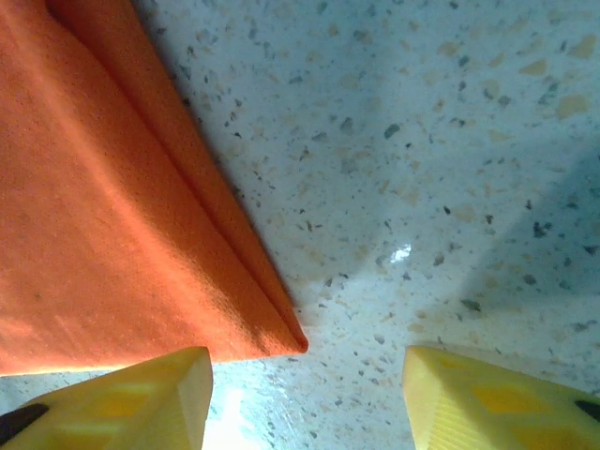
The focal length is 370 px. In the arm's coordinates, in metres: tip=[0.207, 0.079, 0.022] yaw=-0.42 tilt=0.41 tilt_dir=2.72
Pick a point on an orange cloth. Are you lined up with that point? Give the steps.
Orange cloth: pixel (134, 260)
Going straight down, the gripper lands at: (327, 328)
Gap right in the picture ≈ -0.063 m
Gap up in the picture ≈ 0.013 m
Picture right, in the arm's axes = (cos(yaw), sin(yaw)) = (cos(-0.42), sin(-0.42)) = (0.913, -0.408)
Picture up, in the arm's axes = (-sin(yaw), cos(yaw)) = (0.408, 0.913)
Move = gap right · picture right + gap up · picture up = -0.063 · (0.913, -0.408) + 0.013 · (0.408, 0.913) = (-0.052, 0.038) m
New position = tip + move = (0.207, 0.079) + (-0.052, 0.038) = (0.155, 0.117) m
Distance to move = √((-0.052)² + 0.038²) = 0.064 m
Lined up (within 0.02 m)? 0.064 ≥ 0.02, so no
